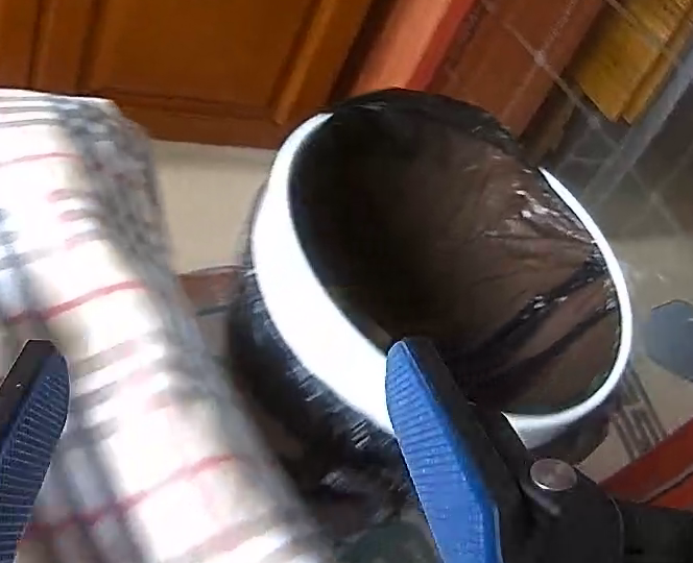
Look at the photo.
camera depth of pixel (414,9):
86 cm
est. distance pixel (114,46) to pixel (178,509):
74 cm
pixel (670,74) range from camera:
109 cm
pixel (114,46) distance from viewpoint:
76 cm
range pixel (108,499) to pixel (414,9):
83 cm
